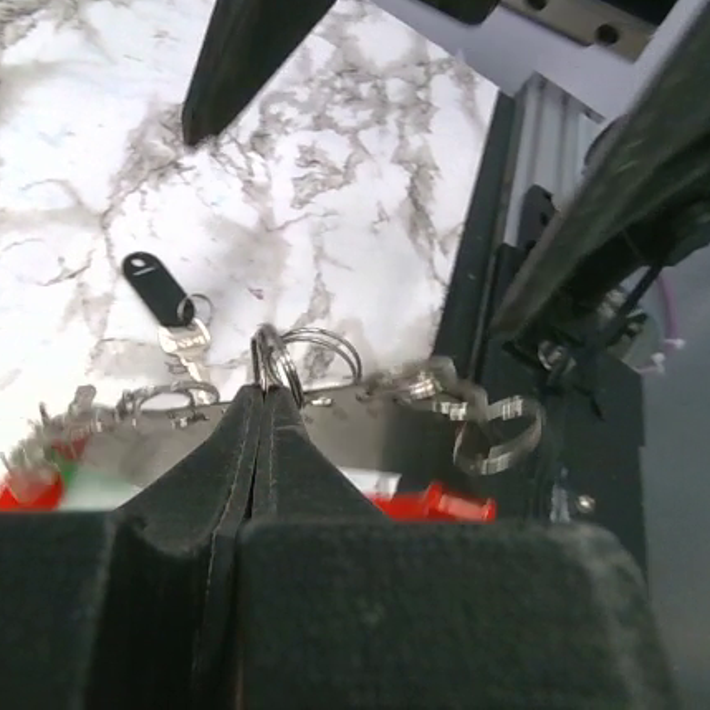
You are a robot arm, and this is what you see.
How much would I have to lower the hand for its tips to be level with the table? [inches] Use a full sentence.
The fingertips are 5.4 in off the table.
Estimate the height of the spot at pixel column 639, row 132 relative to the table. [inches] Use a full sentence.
The spot at pixel column 639, row 132 is 8.7 in above the table.
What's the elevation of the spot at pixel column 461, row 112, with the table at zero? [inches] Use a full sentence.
Measured up from the table, the spot at pixel column 461, row 112 is at 0.0 in.
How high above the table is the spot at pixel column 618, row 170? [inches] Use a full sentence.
Relative to the table, the height of the spot at pixel column 618, row 170 is 8.4 in.
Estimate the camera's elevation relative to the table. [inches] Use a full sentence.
The lens's height over the table is 10.2 in.
